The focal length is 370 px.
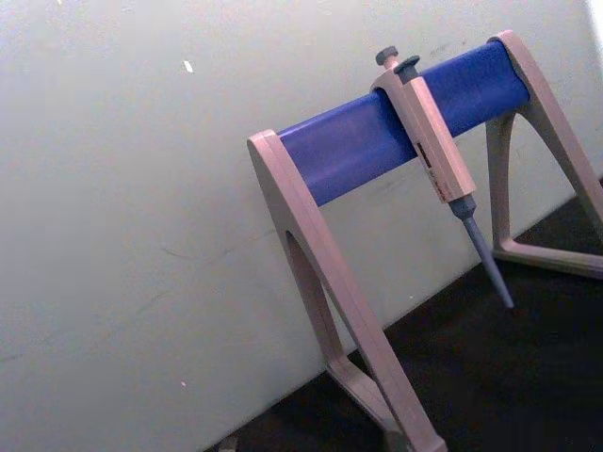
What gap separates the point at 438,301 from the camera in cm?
48.7

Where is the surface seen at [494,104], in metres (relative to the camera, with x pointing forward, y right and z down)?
(0.337, 0.175, -0.106)

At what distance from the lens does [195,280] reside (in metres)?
0.418

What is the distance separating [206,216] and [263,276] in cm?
10.0

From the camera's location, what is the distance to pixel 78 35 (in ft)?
1.133

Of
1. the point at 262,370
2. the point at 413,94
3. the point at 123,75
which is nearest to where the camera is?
the point at 413,94

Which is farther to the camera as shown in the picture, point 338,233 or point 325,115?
point 338,233

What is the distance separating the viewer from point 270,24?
0.409 metres

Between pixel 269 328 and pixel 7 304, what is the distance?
27.2 centimetres

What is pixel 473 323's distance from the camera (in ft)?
1.392

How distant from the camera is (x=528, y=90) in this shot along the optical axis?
0.338 meters

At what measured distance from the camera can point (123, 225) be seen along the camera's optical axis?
0.383 metres

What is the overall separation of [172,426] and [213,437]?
5.3 centimetres

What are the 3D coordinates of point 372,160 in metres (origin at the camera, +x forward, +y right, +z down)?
(0.303, 0.057, -0.049)

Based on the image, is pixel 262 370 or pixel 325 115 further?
pixel 262 370

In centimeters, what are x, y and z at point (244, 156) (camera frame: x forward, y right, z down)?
(42.0, -6.6, -7.2)

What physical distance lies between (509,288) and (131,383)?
452 millimetres

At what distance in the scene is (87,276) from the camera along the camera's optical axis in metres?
0.378

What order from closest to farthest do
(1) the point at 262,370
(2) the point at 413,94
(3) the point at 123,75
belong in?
(2) the point at 413,94 < (3) the point at 123,75 < (1) the point at 262,370

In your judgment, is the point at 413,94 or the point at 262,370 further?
the point at 262,370

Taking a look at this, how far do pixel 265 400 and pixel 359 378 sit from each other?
0.135 meters

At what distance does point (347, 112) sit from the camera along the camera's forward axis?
29.7 cm

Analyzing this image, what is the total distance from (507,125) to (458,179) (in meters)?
0.170
